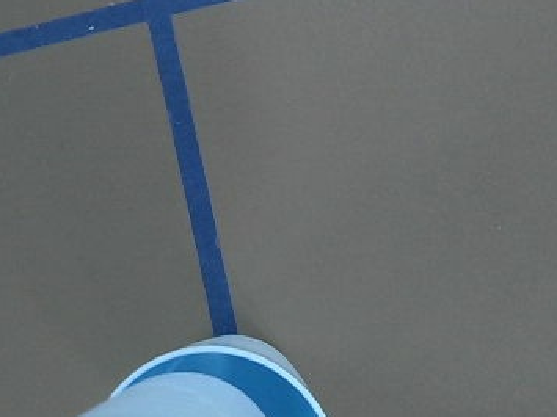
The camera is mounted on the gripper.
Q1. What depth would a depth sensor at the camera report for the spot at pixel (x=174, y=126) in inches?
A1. 11.7

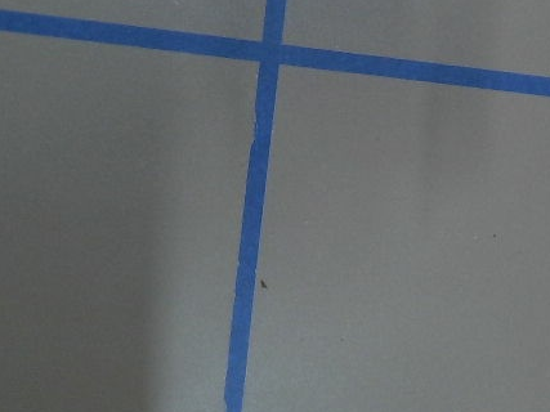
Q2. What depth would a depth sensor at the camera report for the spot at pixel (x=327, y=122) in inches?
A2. 12.2

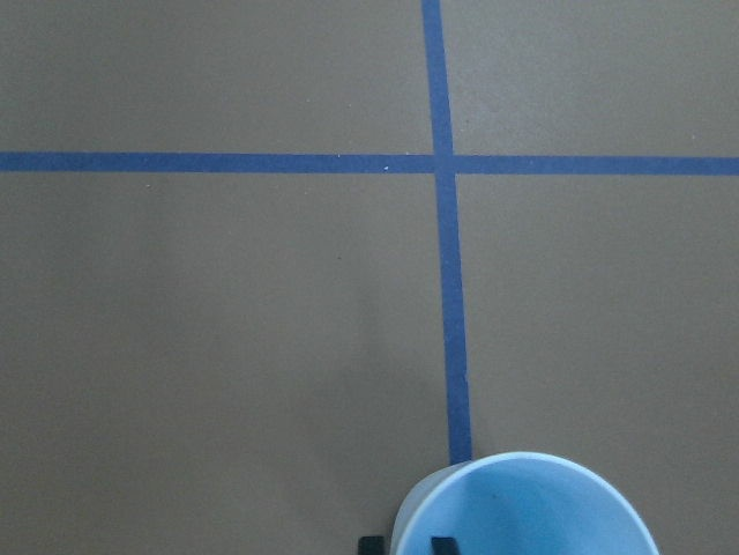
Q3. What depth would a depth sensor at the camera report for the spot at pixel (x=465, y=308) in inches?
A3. 9.7

